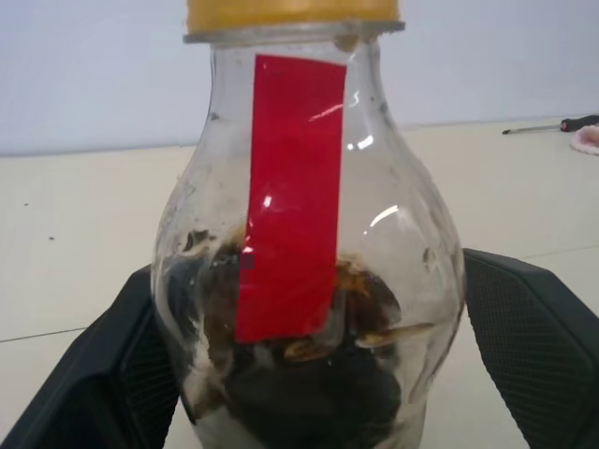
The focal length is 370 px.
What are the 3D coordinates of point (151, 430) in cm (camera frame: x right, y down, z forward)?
(-2.7, 3.7, 6.6)

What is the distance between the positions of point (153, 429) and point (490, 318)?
0.072 m

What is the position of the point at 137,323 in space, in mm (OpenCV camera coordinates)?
(-29, 17, 65)

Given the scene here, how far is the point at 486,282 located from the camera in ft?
0.267

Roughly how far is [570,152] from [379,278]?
0.557 meters

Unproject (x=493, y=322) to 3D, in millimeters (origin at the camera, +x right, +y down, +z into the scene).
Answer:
(42, 21, 78)

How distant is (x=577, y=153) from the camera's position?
480 millimetres

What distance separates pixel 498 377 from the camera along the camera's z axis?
7.6 centimetres

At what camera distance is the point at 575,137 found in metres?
0.507

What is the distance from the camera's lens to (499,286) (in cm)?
7.6

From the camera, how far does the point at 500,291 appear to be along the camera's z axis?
76 millimetres

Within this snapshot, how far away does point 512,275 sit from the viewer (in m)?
0.073

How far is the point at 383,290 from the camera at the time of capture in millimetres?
68

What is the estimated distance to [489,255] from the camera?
0.086 metres
